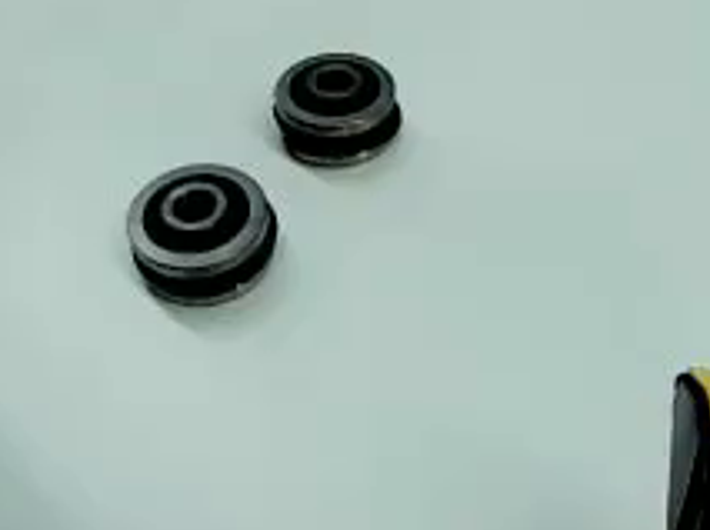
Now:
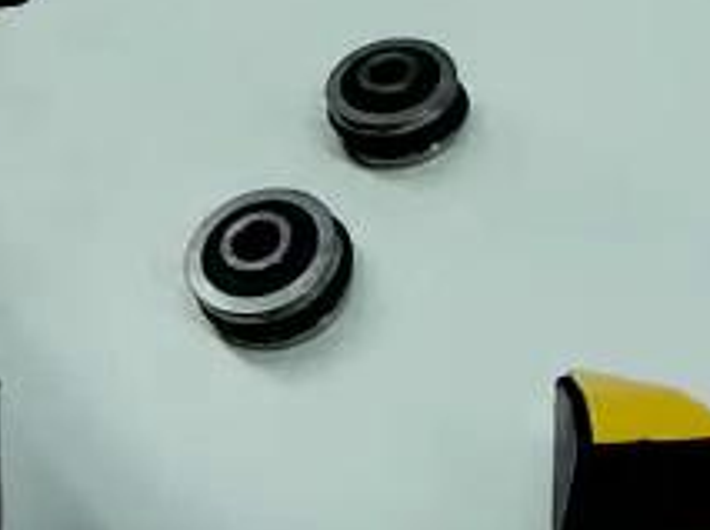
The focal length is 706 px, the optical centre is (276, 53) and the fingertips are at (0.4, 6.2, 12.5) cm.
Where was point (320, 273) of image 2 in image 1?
[247, 242]
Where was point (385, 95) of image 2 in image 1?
[328, 99]
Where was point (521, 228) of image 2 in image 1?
[435, 234]
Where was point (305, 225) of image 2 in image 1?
[238, 199]
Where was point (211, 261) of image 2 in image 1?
[151, 218]
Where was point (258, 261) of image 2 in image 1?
[193, 223]
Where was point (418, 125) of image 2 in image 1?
[355, 130]
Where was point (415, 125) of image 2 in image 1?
[352, 130]
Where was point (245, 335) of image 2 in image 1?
[171, 288]
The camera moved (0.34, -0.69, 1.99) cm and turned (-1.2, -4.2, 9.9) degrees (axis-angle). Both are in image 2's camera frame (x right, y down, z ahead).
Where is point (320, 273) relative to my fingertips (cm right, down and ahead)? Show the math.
Same point in image 1: (247, 242)
Lens distortion: small
Without the rotation = (247, 242) rotated by (1.2, 4.2, -9.9) degrees = (330, 224)
Parallax in y = 224 - 273 = -49 px
Pixels from centre = 224 - 53 = 171 px
Depth = (focal length * move down - pixels from centre * move ahead) / parallax = (706 * (-0.69) - 171 * 1.99) / (-49) = (-487.14 - 340.29) / (-49) = -827.43 / (-49) = 16.9 cm
Right of the camera = (x - centre x) * depth / focal length = (320 - 276) * 16.9 / 706 = 1.1 cm
Down from the camera = (y - centre y) * depth / focal length = (273 - 53) * 16.9 / 706 = 5.3 cm
Offset = (right, down, depth) - fingertips = (1.1, 5.3, 16.9) - (0.4, 6.2, 12.5) = (0.7, -0.9, 4.4) cm
Would the fingertips close on that exact spot? no
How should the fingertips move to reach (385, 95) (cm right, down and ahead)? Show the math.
Same point in image 1: (328, 99)
Lens distortion: small
Without the rotation = (328, 99) rotated by (1.2, 4.2, -9.9) degrees = (386, 70)
Parallax in y = 70 - 95 = -25 px
Pixels from centre = 70 - 53 = 17 px
Depth = (focal length * move down - pixels from centre * move ahead) / parallax = (706 * (-0.69) - 17 * 1.99) / (-25) = (-487.14 - 33.83) / (-25) = -520.97 / (-25) = 20.8 cm
Right of the camera = (x - centre x) * depth / focal length = (385 - 276) * 20.8 / 706 = 3.2 cm
Down from the camera = (y - centre y) * depth / focal length = (95 - 53) * 20.8 / 706 = 1.2 cm
Offset = (right, down, depth) - fingertips = (3.2, 1.2, 20.8) - (0.4, 6.2, 12.5) = (2.8, -5.0, 8.3) cm
Would the fingertips close on that exact spot? no
